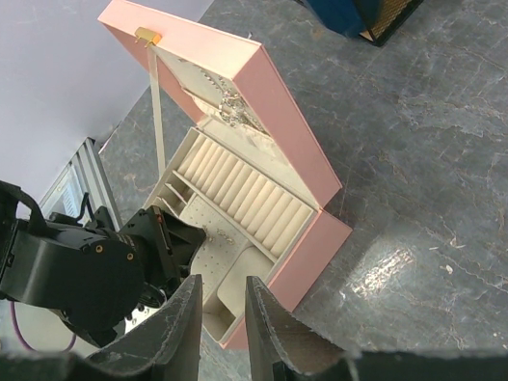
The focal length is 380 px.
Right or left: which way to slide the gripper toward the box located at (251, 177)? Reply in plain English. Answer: From the hand's current position, the box is to the right.
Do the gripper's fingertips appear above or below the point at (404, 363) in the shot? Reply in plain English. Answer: In the shot, the gripper's fingertips are above the point at (404, 363).
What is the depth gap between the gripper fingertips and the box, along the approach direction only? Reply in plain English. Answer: In the pointing direction, the distance still to close between the jaws and the box is 24.1 cm.
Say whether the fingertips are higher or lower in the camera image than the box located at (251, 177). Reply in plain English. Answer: The fingertips are lower in the camera image.
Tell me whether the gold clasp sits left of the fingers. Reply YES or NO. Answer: YES
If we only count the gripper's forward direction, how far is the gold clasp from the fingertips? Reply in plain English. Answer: The fingertips would come level with the gold clasp after a forward move of 21.2 cm.
